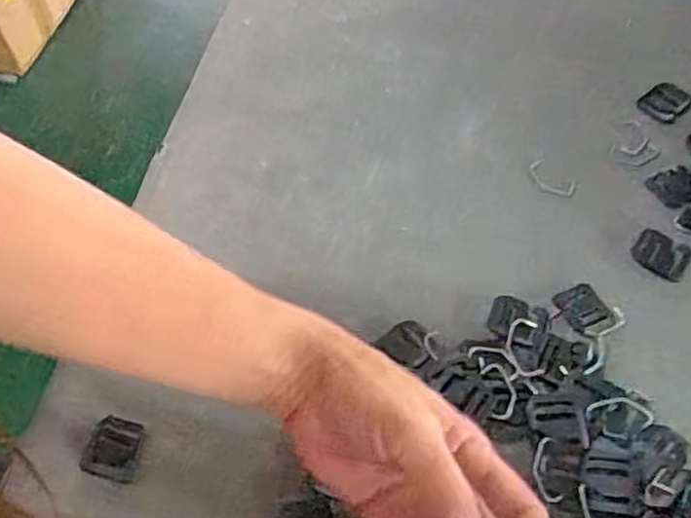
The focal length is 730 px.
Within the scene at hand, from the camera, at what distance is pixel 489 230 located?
0.512 metres

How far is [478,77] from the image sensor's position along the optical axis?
60.0 cm

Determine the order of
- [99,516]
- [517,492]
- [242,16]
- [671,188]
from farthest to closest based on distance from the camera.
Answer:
[242,16] > [671,188] > [99,516] > [517,492]

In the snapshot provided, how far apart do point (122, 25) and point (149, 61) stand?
0.131 metres

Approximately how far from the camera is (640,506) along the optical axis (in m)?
0.392

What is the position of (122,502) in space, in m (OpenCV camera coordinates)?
(-0.125, 0.137, 0.404)

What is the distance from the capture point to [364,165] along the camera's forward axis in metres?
0.553

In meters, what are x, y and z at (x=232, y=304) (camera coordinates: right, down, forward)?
(-0.049, 0.019, 0.311)

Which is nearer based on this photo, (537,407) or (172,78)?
(537,407)

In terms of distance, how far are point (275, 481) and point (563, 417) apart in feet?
0.555

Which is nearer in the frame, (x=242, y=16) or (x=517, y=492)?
(x=517, y=492)

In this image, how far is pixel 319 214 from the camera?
527mm

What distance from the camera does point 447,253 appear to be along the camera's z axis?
0.506 meters

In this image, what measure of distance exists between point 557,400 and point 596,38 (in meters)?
0.344

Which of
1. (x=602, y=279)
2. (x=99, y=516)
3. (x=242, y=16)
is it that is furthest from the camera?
(x=242, y=16)

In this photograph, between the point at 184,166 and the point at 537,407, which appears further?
the point at 184,166

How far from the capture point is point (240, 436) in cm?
41.9

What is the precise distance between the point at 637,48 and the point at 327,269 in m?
0.326

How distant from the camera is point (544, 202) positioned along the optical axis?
0.524 m

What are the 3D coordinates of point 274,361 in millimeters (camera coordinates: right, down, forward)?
(-31, 44, 313)

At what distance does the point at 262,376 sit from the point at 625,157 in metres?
0.361

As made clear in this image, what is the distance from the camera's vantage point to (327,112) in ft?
1.917

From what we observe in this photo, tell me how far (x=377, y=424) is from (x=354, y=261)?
22.5 cm
